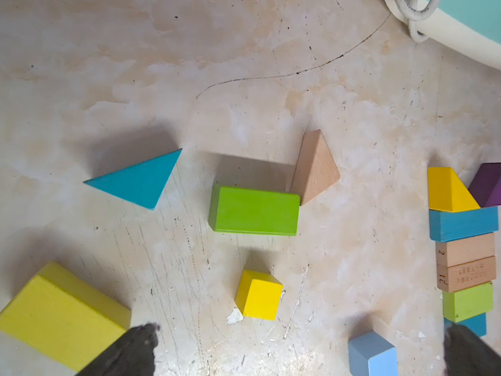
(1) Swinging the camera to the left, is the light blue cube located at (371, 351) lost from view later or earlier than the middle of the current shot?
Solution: earlier
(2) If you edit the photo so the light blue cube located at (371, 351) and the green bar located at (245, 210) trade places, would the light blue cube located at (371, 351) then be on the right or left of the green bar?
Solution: left
